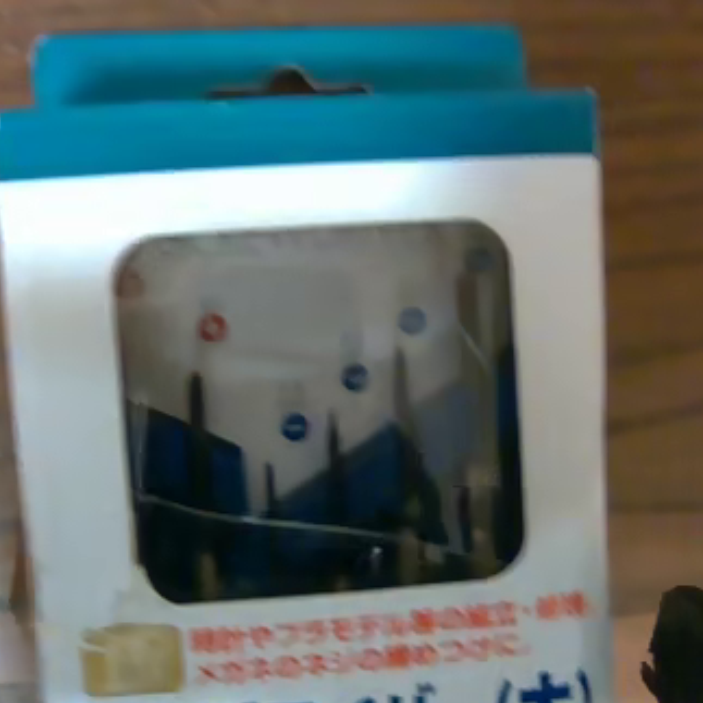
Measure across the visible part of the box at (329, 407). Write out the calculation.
Real span ≈ 7.2 cm
Edge pixels: (13, 416), (600, 400)
Span in the image = √((600 − 13)² + (416 − 400)²) = 587 px
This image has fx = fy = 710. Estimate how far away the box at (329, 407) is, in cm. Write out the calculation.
Distance from the camera = focal length × real span ÷ span in the image = 710 × 7.2 ÷ 587 = 8.7 cm
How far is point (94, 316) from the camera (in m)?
0.082
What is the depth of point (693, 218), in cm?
11.4
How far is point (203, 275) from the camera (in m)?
0.097
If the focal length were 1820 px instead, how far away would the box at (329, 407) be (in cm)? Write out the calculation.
Distance from the camera = focal length × real span ÷ span in the image = 1820 × 7.2 ÷ 587 = 22.3 cm
